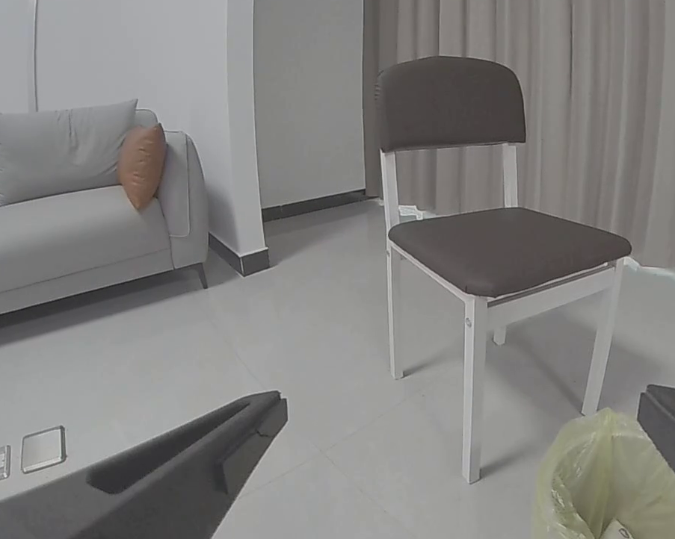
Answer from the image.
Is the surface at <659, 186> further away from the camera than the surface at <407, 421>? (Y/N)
Y.

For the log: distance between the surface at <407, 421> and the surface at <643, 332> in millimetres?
812 mm.

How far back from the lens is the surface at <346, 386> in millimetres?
1032 mm.

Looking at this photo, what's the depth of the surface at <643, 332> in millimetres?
980 mm.

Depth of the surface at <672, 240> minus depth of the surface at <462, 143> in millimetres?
436 mm.

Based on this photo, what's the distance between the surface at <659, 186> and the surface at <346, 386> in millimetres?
1442 mm.

